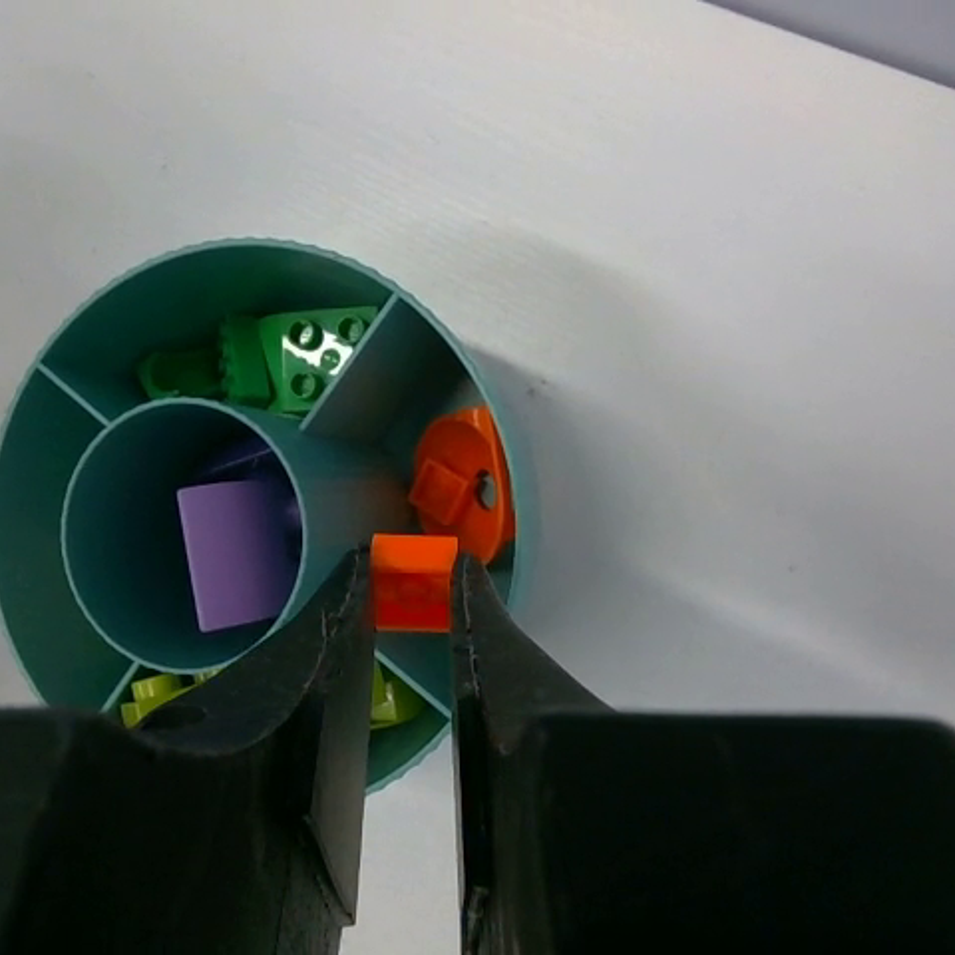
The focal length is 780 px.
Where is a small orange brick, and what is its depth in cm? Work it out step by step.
Position in the image: (412, 577)
Edge pixels: (414, 534), (414, 631)
Apparent span = 631 − 534 = 97 px
Real span ≈ 1.8 cm
Distance = focal length × real span ÷ apparent span = 780 × 1.8 ÷ 97 = 14.5 cm
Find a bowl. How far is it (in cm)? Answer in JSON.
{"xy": [22, 458], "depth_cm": 21.7}
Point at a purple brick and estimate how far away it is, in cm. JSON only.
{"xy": [235, 558], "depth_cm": 17.0}
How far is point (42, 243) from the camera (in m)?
0.319
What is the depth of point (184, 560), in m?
0.214
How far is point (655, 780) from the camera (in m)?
0.032
